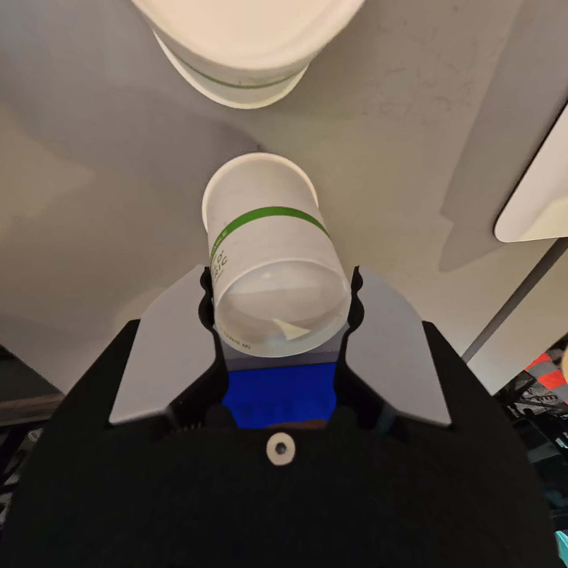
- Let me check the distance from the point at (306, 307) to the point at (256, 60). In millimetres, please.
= 82
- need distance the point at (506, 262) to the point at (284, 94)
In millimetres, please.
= 293
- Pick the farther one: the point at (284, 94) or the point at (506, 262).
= point at (506, 262)
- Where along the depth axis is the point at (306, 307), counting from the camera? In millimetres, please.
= 106
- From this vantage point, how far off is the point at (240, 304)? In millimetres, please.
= 100
